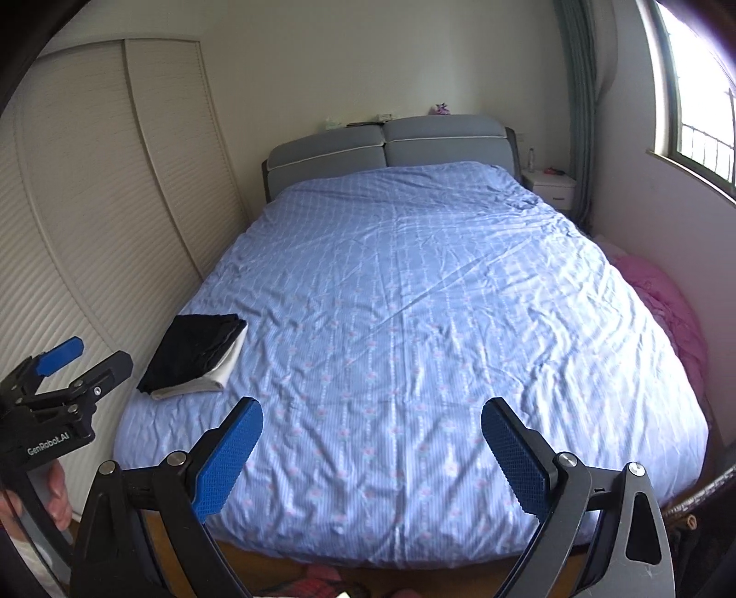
What depth does the camera see the point at column 308, row 439 at? Report lengths in cm.
53.1 cm.
Identify whichever of the point at column 456, row 138 and the point at column 407, row 199 lies farther from the camera.
The point at column 456, row 138.
Depth estimate for the point at column 540, row 103, please. Report lengths in cm.
148.3 cm.
what is distance of the point at column 483, row 221 to the camera
Report lengths in cm.
108.9 cm.
So which is further, the point at column 332, row 460 or the point at column 393, row 392?
The point at column 393, row 392.
